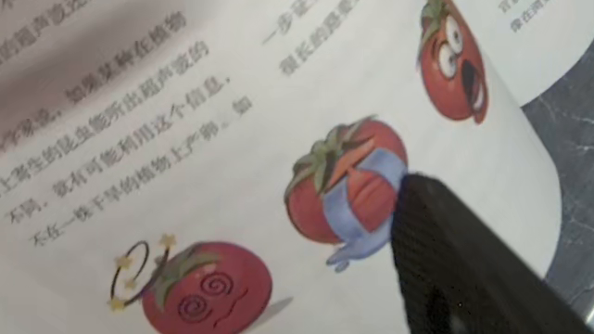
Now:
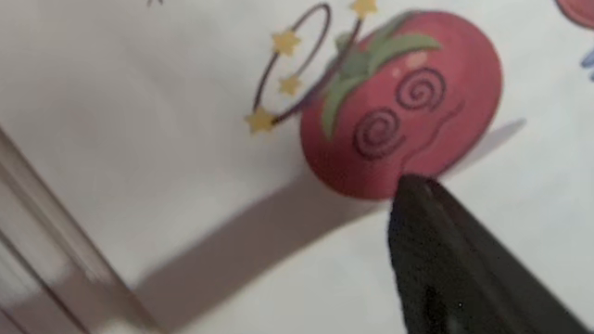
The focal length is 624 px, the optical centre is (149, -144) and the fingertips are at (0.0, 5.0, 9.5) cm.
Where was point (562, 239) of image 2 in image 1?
out of view
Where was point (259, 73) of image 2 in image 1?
[110, 279]
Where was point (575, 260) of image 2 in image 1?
out of view
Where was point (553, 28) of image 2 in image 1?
[300, 244]
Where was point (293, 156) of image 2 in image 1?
[142, 322]
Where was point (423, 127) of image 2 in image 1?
[224, 304]
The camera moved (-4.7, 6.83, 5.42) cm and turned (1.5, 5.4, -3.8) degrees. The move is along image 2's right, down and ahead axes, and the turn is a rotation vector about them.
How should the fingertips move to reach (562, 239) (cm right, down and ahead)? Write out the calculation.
Match in image 1: out of view, so can't triangulate
Estimated depth ~ 11.6 cm
Right of the camera ~ 7.7 cm
Down from the camera ~ 6.7 cm
Offset = (right, down, depth) - fingertips = (7.7, 6.7, 11.6) - (0.0, 5.0, 9.5) = (7.7, 1.7, 2.1) cm
Between the fingers? no
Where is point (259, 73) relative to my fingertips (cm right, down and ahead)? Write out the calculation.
Match in image 1: (110, 279)
Lens distortion: small
Corrected for the turn = (110, 279) rotated by (-1.5, -5.4, 3.8) degrees = (20, 303)
Shift in x = 20 - 259 = -239 px
Pixels from centre = 20 - 149 = -129 px
Depth = (focal length * move right - pixels from centre * move ahead) / shift = (624 * (-4.7) - (-129) * 5.42) / (-239) = (-2932.8 - (-699.18)) / (-239) = -2233.62 / (-239) = 9.3 cm
Right of the camera ~ 1.7 cm
Down from the camera ~ 3.0 cm
Offset = (right, down, depth) - fingertips = (1.7, 3.0, 9.3) - (0.0, 5.0, 9.5) = (1.7, -2.0, -0.2) cm
Between the fingers? no
